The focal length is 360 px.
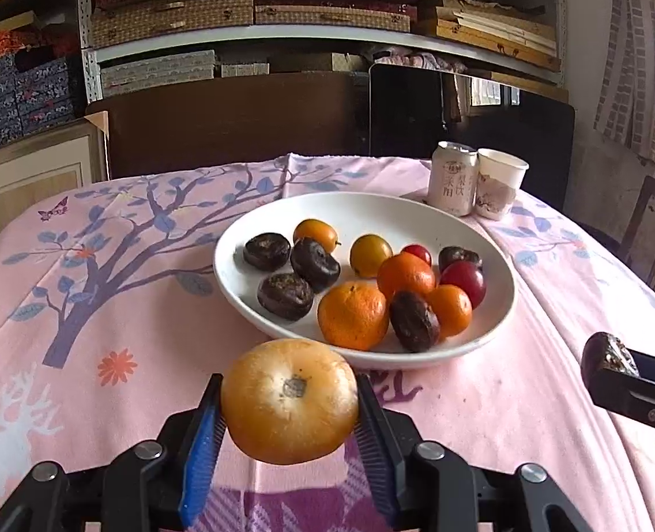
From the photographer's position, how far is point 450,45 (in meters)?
1.08

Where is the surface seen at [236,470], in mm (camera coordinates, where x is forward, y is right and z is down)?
(161, -47, 108)

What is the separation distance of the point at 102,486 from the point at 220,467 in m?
0.13

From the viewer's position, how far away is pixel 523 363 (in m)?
0.24

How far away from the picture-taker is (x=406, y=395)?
21.1 cm

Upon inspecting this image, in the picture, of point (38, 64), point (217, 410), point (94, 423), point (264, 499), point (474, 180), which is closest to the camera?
point (217, 410)

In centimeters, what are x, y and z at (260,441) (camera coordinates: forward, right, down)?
(9.1, -1.8, 5.0)

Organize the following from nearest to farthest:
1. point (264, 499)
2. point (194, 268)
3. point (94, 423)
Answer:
point (264, 499)
point (94, 423)
point (194, 268)

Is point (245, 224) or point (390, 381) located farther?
point (245, 224)

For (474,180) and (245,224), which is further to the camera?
(474,180)

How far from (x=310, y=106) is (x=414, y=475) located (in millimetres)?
1165

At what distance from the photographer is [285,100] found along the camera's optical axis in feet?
3.47

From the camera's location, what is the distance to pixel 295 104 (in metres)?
1.07

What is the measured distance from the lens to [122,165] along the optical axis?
99.6 cm

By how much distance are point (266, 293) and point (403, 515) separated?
0.650 feet

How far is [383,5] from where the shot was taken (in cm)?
103.1

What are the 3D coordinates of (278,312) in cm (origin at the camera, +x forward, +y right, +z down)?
(24.5, -3.4, 3.2)

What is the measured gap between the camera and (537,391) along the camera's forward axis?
0.699 feet

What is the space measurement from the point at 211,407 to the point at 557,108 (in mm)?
1632

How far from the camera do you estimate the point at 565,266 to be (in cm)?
34.9

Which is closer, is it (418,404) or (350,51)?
(418,404)

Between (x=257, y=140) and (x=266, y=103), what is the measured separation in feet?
0.42

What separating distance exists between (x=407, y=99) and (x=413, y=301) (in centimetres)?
103.5
